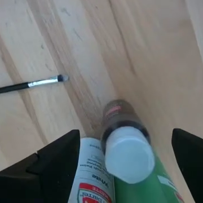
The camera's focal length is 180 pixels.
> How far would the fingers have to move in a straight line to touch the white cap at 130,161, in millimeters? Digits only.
18
